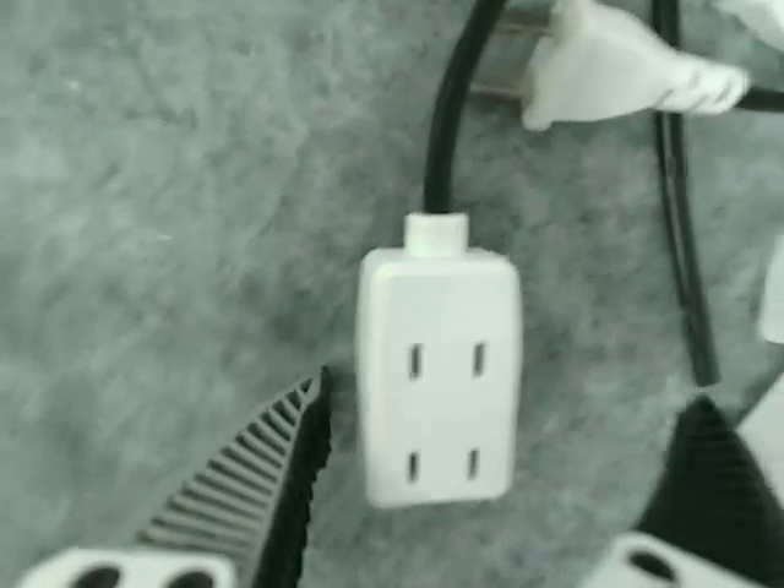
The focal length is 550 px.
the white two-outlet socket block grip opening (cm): 3.1
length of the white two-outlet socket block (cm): 5.6
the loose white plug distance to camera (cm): 10.6
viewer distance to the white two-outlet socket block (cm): 10.3
